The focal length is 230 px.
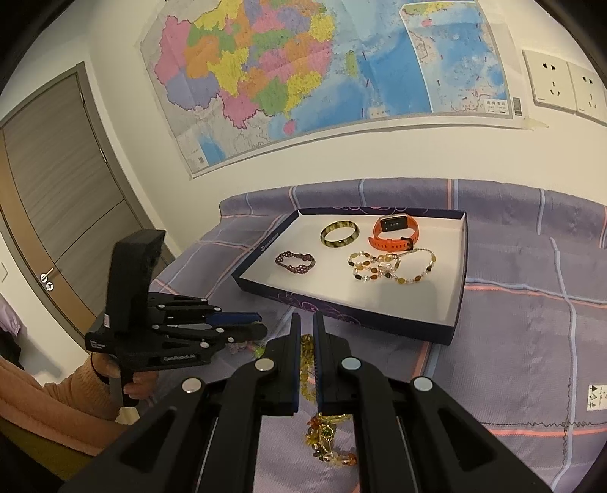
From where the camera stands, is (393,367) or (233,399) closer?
(233,399)

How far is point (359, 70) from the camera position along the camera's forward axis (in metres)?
0.27

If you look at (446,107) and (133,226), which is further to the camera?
(133,226)

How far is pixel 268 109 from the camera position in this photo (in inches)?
16.05

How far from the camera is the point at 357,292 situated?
0.27 meters

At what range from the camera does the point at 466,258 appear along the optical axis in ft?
0.67

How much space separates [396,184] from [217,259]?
0.37 meters

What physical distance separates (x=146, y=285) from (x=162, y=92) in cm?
76.3

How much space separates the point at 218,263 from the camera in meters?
0.44

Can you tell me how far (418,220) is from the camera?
30.5 centimetres

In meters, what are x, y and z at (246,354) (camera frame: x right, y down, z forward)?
(-0.068, 0.107, 0.251)

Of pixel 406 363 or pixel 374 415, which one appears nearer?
pixel 374 415

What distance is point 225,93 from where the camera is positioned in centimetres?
42.4

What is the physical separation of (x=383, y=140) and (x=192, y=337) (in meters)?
0.39

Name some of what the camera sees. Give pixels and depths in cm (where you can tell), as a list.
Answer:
- plaid purple cloth (531, 303)
- big map (303, 76): 31.9 cm
- wooden door (49, 212)

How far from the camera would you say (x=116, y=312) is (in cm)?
13.6

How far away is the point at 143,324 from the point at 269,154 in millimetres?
455

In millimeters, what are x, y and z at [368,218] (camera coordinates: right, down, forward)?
(101, -70, 355)
